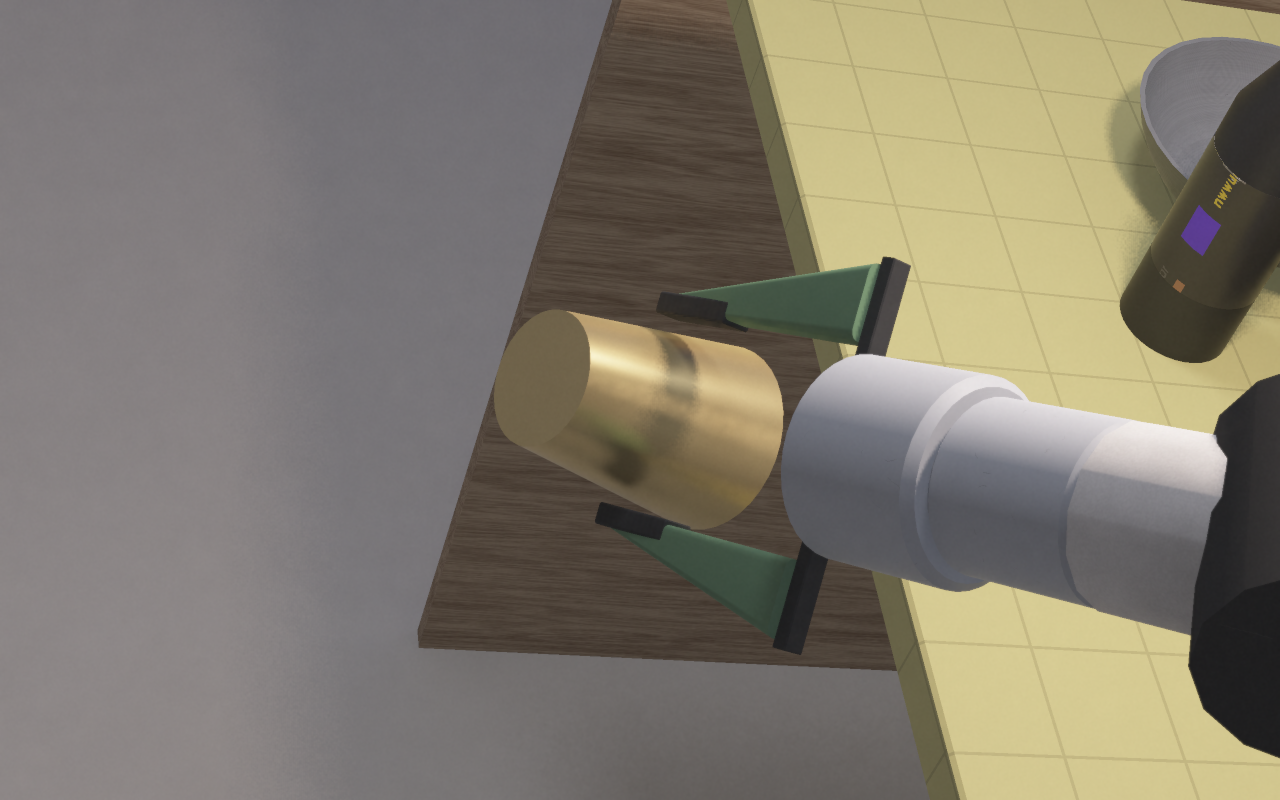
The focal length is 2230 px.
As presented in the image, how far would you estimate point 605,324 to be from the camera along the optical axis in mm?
789

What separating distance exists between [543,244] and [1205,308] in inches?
26.13

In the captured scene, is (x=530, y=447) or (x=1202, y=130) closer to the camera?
(x=530, y=447)

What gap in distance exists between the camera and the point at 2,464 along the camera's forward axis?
2.055 metres

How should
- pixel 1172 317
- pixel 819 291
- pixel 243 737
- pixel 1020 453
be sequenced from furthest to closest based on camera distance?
pixel 243 737 → pixel 1172 317 → pixel 819 291 → pixel 1020 453

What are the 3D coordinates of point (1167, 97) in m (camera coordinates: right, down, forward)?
(0.301, -0.173, 1.275)

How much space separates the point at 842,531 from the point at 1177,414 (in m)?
0.482

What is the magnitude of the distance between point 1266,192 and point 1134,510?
20.08 inches

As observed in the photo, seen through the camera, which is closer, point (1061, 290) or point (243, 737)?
point (1061, 290)

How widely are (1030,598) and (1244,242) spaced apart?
22.4 cm

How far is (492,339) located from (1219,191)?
131.5cm

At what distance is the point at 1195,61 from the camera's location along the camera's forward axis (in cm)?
128.7

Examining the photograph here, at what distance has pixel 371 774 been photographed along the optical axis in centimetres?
193.0

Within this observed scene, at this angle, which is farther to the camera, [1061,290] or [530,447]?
[1061,290]

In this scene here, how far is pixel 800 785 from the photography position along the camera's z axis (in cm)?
204.1

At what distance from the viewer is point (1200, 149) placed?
128.8 centimetres

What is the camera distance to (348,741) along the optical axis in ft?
6.387

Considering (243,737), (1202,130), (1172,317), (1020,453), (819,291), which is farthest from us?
(243,737)

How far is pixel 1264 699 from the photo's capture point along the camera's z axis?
1.904 ft

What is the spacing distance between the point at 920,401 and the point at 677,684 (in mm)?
1430

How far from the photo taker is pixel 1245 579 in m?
0.559

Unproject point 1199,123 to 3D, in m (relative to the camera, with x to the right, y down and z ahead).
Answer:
(0.324, -0.160, 1.293)

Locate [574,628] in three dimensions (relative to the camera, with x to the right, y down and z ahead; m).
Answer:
(-0.060, 0.209, 2.045)
